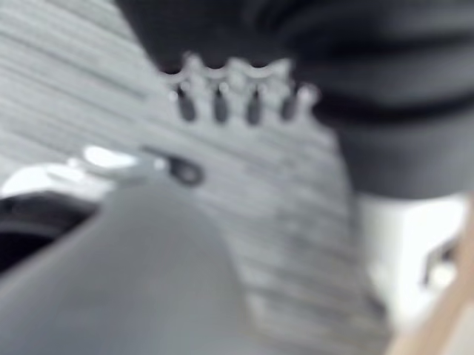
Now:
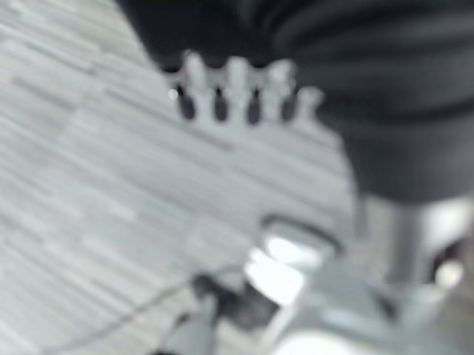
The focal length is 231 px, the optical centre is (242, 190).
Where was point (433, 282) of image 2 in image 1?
moved
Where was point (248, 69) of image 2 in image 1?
moved
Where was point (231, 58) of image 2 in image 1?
on the gripper
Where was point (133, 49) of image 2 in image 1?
out of view
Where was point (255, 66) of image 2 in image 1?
on the gripper
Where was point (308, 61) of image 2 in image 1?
on the gripper
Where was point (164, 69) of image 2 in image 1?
on the gripper
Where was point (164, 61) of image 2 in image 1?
on the gripper
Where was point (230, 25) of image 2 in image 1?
on the gripper
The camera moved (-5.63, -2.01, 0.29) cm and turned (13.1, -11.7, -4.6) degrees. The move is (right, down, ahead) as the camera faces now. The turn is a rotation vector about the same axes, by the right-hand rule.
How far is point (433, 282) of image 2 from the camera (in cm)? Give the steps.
Match in image 1: it moved, so can't triangulate
Estimated depth ≈ 20.2 cm
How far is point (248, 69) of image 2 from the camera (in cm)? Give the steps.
Match in image 1: it moved, so can't triangulate
Estimated depth ≈ 11.3 cm
